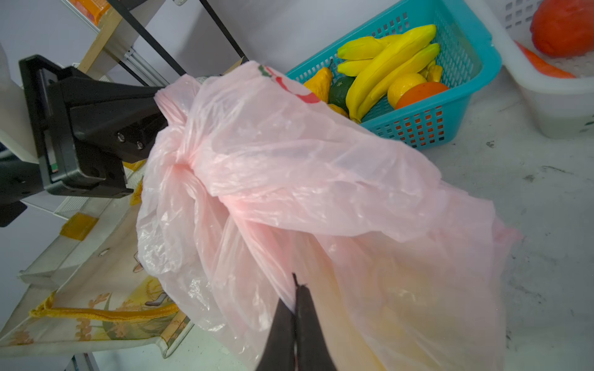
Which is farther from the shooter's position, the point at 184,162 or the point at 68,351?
the point at 68,351

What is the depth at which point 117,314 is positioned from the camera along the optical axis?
27.1 cm

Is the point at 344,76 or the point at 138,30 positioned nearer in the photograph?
the point at 138,30

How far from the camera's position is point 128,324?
32.8 cm

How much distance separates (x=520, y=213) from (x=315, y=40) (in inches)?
18.30

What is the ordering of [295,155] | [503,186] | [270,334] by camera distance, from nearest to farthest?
[270,334] < [295,155] < [503,186]

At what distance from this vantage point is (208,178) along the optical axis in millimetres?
99

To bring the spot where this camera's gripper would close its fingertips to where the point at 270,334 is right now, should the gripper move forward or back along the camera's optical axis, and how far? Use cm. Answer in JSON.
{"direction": "back", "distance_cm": 2.7}

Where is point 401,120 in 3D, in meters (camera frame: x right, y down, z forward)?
(0.126, -0.065, 0.244)

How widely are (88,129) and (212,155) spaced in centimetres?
11.8

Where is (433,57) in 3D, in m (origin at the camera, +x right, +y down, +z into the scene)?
(0.213, -0.173, 0.316)

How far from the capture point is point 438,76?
30.6cm

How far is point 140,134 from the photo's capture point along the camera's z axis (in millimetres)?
188

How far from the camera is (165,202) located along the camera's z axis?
0.389ft

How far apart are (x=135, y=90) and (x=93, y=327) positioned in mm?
338

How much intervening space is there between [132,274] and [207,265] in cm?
28.4

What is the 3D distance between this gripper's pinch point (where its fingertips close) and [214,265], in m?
0.044

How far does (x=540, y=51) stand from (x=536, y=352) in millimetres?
316

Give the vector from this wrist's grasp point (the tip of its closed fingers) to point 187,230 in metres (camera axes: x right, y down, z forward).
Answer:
(-0.060, -0.023, 0.027)

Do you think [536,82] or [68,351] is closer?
[536,82]

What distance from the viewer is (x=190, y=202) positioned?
0.387 feet

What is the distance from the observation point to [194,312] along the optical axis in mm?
131

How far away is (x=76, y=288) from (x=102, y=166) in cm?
20.3

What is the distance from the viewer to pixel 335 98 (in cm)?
41.5

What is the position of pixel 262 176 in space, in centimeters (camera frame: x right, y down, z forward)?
(-1.3, -0.1, 9.1)

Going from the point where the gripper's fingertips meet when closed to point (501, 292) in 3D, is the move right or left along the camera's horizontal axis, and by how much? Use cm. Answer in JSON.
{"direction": "right", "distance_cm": 19.3}

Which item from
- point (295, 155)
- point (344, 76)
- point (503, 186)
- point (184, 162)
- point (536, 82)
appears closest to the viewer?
point (295, 155)
